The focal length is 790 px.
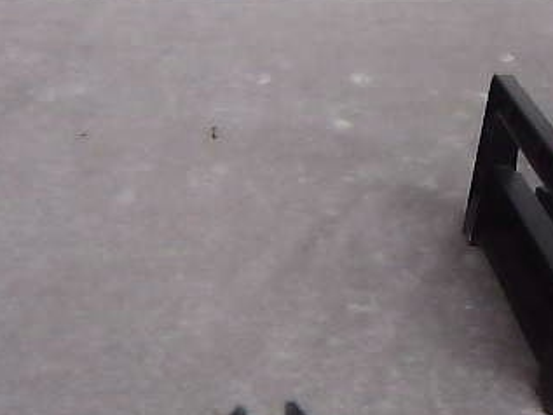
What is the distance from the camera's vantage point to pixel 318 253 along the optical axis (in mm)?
361

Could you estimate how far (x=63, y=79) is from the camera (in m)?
0.534

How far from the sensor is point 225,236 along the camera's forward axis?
37.3 cm

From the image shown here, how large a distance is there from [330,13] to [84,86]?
23.0 centimetres

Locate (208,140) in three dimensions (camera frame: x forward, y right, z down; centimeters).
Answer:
(45.8, -3.9, -3.9)

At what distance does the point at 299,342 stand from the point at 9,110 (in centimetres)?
27.5

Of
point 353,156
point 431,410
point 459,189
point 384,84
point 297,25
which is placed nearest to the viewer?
point 431,410

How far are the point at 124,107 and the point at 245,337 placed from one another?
23.1 centimetres

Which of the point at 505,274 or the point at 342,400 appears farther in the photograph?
the point at 505,274

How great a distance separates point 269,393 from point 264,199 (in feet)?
0.452

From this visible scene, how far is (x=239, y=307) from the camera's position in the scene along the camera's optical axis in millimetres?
327

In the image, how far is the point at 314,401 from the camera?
0.922ft

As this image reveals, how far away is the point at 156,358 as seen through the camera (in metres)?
0.300

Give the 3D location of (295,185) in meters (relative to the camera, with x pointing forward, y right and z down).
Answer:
(0.414, 0.010, -0.011)

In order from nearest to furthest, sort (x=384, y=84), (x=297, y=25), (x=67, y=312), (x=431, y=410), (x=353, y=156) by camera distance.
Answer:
1. (x=431, y=410)
2. (x=67, y=312)
3. (x=353, y=156)
4. (x=384, y=84)
5. (x=297, y=25)

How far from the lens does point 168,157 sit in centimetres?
44.0

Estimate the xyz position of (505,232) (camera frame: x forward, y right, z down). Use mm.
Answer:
(337, 97, 11)

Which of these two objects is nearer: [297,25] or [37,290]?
[37,290]

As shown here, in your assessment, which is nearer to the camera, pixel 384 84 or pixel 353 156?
pixel 353 156

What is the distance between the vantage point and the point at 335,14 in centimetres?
65.3

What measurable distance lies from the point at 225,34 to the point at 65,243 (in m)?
0.296

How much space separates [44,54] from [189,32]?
4.40 inches

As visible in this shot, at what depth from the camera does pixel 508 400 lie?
0.932ft
